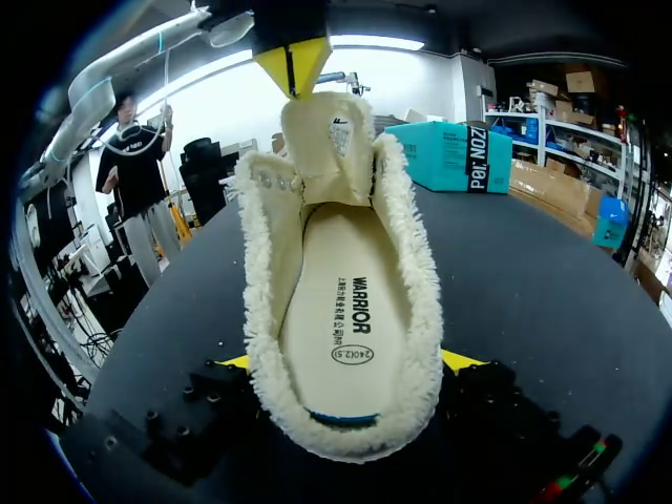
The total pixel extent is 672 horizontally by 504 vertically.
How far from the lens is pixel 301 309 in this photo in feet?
0.34

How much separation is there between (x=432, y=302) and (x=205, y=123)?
147.96 inches

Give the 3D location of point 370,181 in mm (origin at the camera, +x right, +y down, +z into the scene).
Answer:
(12, -53, 128)

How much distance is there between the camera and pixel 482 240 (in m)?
0.22

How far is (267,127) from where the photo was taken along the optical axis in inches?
99.53

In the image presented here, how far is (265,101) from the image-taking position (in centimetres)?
231.3

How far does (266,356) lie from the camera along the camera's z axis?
0.07 metres

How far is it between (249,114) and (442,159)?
326.1 centimetres

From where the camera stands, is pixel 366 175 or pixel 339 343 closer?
pixel 339 343

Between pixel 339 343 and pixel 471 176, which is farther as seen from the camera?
pixel 471 176

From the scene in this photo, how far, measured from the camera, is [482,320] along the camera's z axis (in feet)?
0.42

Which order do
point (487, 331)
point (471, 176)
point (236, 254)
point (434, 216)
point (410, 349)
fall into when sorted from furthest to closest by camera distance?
point (471, 176)
point (434, 216)
point (236, 254)
point (487, 331)
point (410, 349)

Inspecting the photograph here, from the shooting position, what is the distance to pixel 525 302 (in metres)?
0.13

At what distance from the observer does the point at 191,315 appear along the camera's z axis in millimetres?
150

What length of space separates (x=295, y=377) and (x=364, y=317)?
1.72 inches

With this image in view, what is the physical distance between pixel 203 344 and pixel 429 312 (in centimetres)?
14.7

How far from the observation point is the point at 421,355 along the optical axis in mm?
63

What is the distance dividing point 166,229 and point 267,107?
232.9 cm

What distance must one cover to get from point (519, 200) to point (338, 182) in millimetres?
493

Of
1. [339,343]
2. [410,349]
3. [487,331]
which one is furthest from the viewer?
[487,331]

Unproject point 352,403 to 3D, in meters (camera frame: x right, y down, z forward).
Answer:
(0.001, 0.045, 0.063)

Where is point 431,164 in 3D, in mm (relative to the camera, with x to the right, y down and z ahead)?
(159, -203, 379)

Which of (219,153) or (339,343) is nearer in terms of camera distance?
(339,343)
